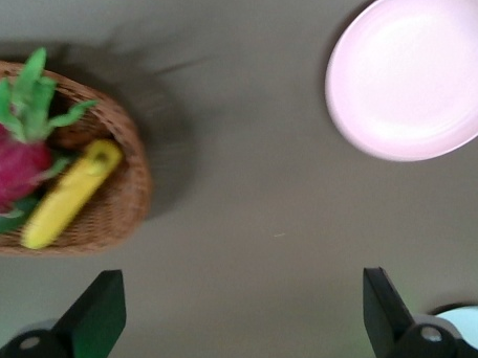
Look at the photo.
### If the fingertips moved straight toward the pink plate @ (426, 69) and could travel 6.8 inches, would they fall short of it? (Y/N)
Y.

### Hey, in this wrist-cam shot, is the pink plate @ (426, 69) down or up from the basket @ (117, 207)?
Up.

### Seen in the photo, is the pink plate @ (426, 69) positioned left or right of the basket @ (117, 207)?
Right.

